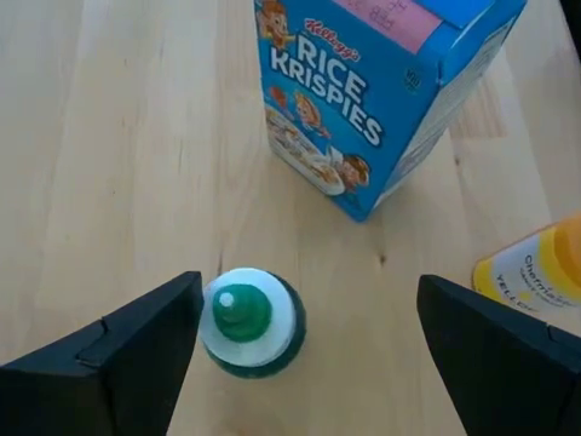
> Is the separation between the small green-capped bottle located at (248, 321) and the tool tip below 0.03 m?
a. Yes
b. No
a.
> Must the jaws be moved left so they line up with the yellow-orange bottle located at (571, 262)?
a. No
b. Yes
a.
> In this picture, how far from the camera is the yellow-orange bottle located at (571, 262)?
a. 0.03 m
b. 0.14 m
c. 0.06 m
b.
